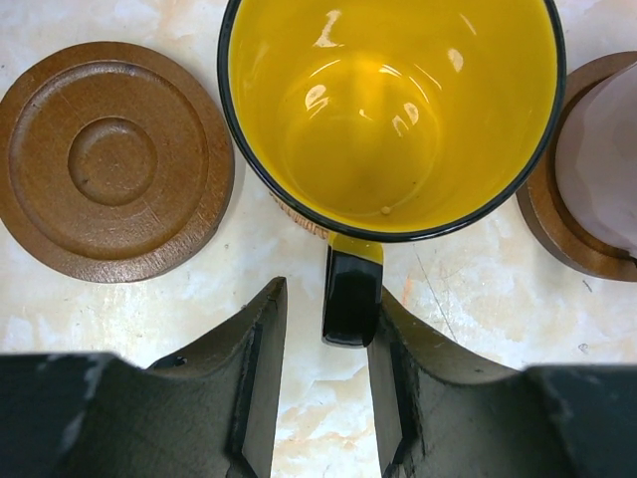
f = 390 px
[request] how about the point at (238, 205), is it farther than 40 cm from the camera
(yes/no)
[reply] no
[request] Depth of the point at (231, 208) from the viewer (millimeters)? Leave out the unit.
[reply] 187
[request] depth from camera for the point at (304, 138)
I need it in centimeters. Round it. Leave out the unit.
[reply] 18
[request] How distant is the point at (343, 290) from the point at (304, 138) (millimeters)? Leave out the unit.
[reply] 94
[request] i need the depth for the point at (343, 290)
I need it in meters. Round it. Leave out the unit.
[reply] 0.10
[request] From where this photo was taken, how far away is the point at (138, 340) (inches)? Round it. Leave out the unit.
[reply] 7
